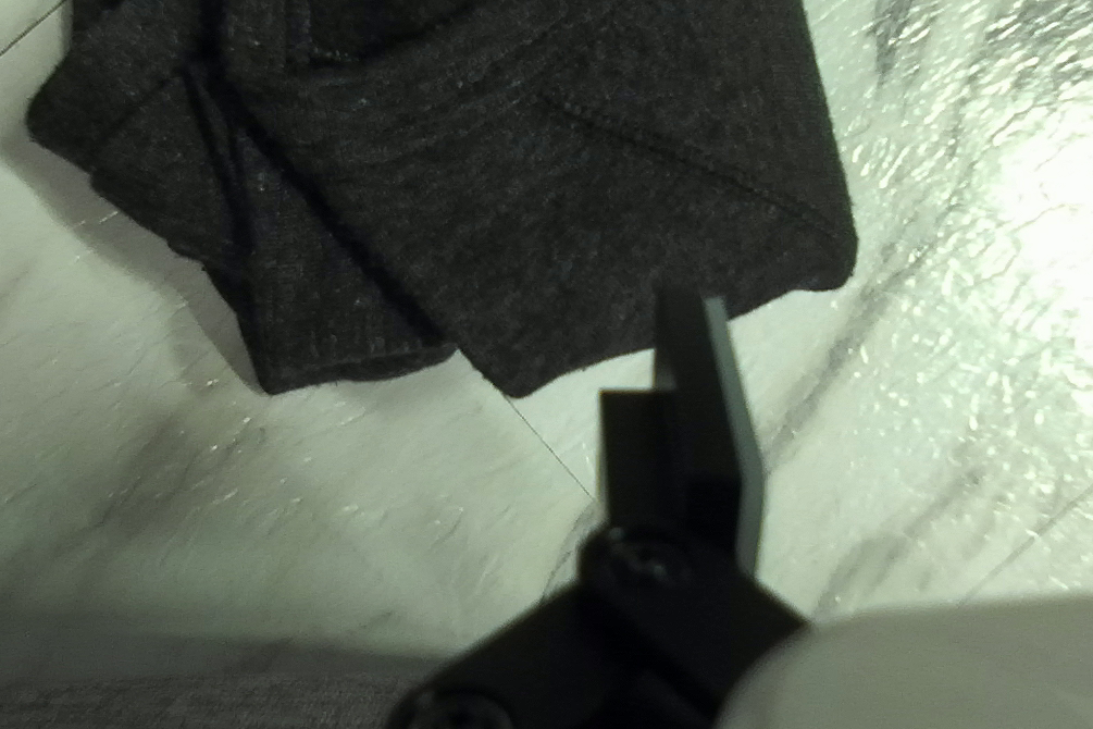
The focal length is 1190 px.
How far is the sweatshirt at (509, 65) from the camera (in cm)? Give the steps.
Actual size ≈ 18.9 cm
Edges: (57, 65), (816, 65)
Size in pixels = 816 − 57 = 759 px
Distance from the camera = focal length × actual size ÷ size in pixels = 1190 × 18.9 ÷ 759 = 29.6 cm
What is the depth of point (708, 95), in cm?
28.5
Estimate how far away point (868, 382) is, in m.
0.352
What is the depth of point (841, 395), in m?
0.352
